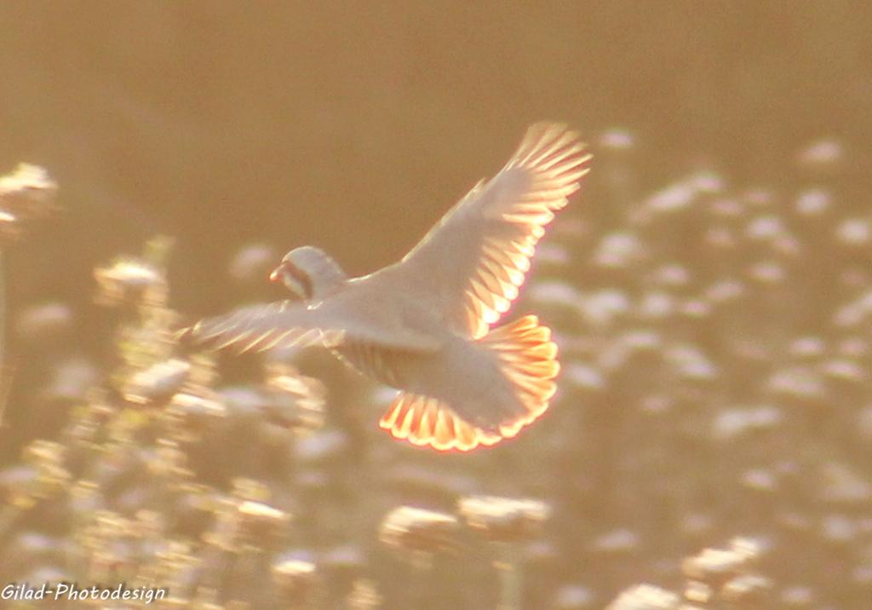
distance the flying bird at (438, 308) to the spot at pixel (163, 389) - 0.36 meters.
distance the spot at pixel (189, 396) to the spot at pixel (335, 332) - 0.47 meters.
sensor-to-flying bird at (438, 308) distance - 2.64 meters.
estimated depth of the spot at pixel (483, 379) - 2.63 meters.
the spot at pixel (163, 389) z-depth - 2.81 meters.
